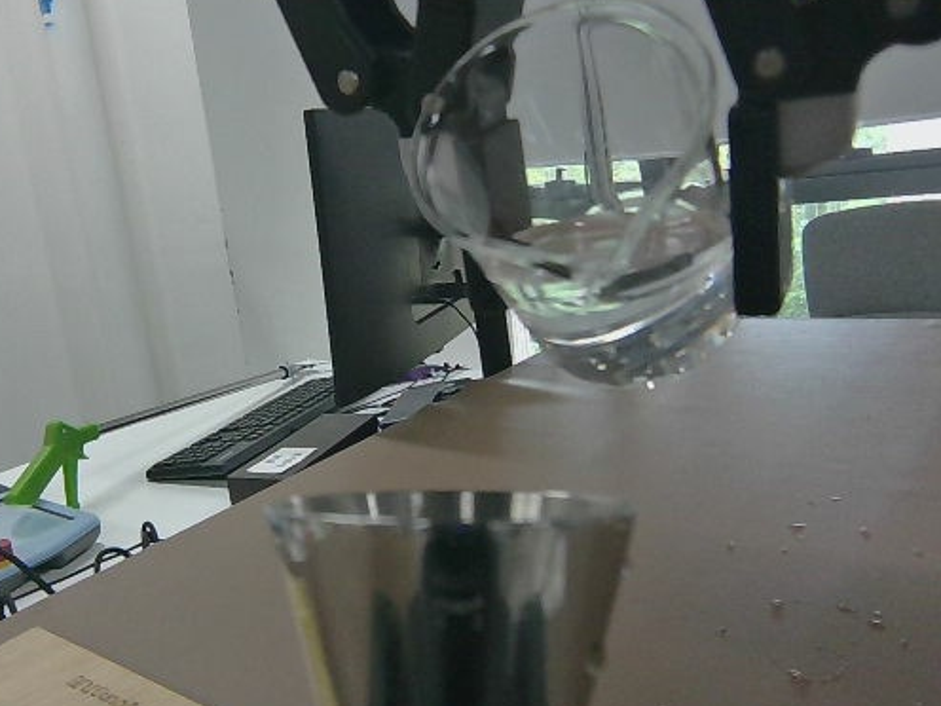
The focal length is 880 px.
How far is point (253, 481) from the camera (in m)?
0.967
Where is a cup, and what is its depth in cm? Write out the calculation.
Location: (566, 166)
Endpoints: (423, 211), (723, 180)
Size in pixels = √((723 - 423)² + (211 - 180)²) = 302 px
Actual size ≈ 5.5 cm
Depth = focal length · actual size / size in pixels = 880 · 5.5 / 302 = 16.0 cm
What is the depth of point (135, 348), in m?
2.650
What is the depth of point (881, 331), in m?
1.081
